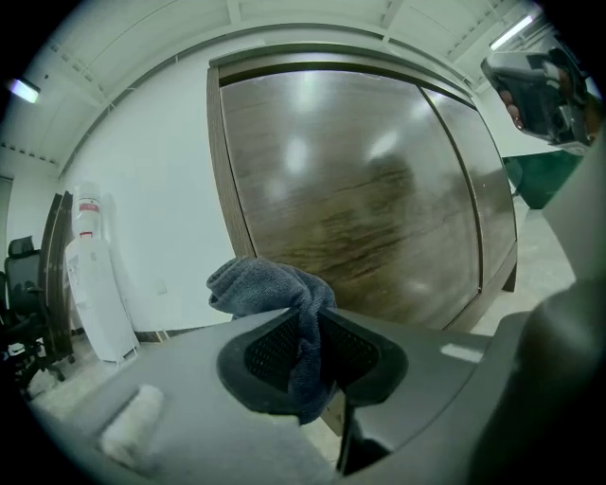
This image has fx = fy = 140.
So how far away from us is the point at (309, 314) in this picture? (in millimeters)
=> ~100 mm
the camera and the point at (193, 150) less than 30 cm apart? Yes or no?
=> Yes
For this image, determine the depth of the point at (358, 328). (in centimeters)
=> ~6.8 cm
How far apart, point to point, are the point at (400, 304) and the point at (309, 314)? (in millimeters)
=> ~125 mm
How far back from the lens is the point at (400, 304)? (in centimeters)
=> ~14.7 cm
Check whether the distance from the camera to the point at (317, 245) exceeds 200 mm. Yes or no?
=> No
